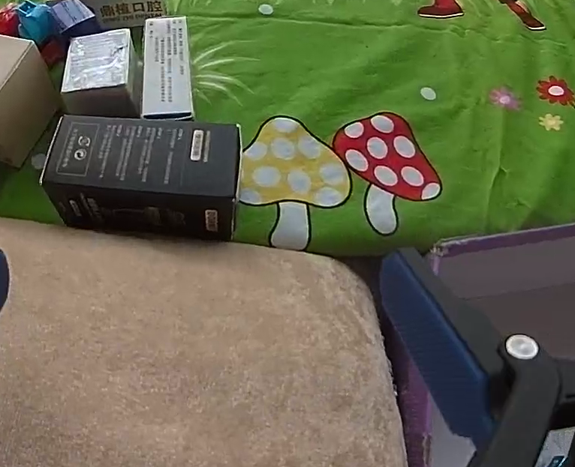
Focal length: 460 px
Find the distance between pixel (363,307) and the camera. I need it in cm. 21.1
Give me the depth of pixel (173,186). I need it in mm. 180
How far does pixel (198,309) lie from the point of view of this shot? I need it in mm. 154
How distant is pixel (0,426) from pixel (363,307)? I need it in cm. 15.5
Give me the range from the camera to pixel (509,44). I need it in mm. 293
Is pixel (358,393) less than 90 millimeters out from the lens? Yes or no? no
